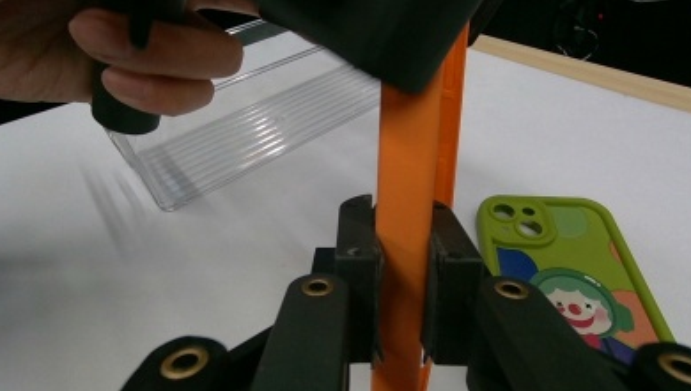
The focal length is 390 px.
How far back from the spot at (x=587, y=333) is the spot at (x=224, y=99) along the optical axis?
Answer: 23.4 cm
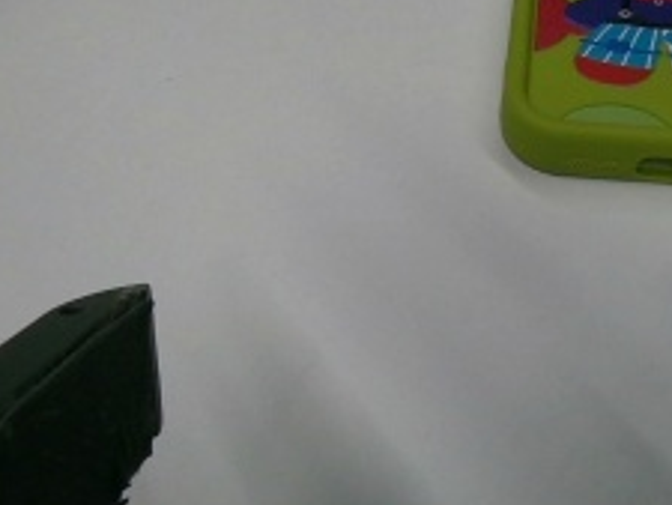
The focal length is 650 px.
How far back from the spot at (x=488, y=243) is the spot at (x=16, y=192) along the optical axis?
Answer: 3.5 cm
